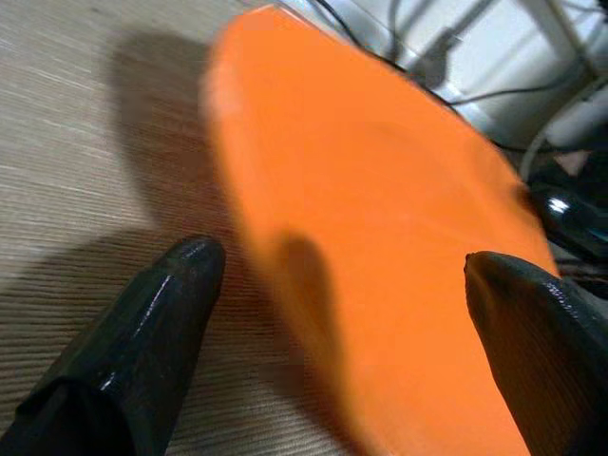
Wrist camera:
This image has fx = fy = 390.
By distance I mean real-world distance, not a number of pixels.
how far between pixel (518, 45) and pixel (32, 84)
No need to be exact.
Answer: The direct distance between pixel (518, 45) and pixel (32, 84) works out to 25in.
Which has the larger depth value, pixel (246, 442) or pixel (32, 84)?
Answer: Of pixel (246, 442) and pixel (32, 84), the one sitting further away is pixel (32, 84).
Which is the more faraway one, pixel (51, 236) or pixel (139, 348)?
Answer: Depth comparison of pixel (51, 236) and pixel (139, 348): the farther is pixel (51, 236).
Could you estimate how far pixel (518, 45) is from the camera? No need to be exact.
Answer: Pixel (518, 45) sits 22in from the camera.
